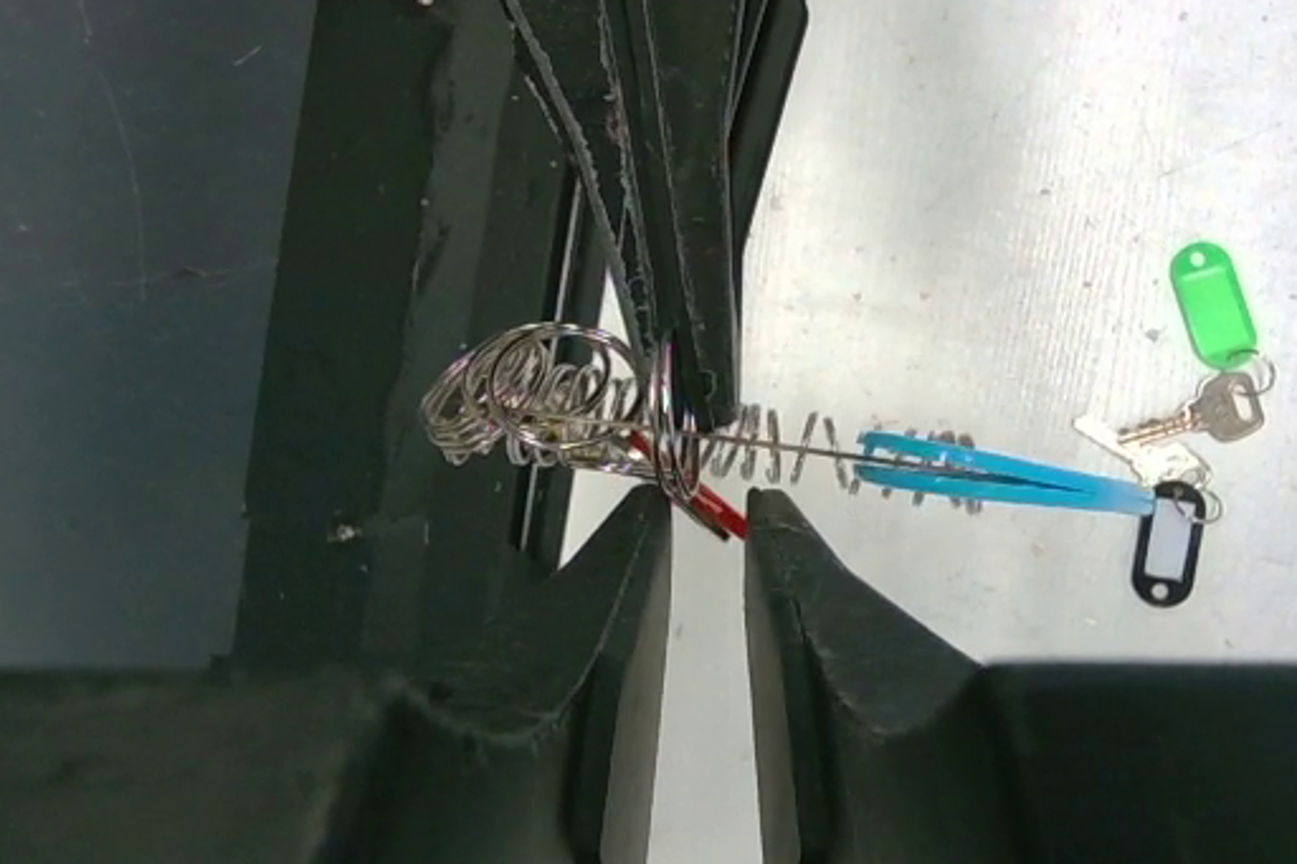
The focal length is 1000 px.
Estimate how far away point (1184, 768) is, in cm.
3.1
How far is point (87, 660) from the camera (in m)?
0.482
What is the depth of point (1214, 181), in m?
0.379
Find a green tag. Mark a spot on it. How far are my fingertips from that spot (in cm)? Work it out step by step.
Where the fingertips would meet: pixel (707, 512), depth ≈ 14.9 cm
Green tag: pixel (1207, 290), depth ≈ 37.7 cm
Ahead = object depth − fingertip depth = 37.7 − 14.9 = 22.8 cm
Right of the fingertips ≈ 18.6 cm
Down from the fingertips ≈ -5.5 cm
Distance = √(ahead² + right² + down²) = √(22.8² + 18.6² + (-5.5)²) = 29.9 cm
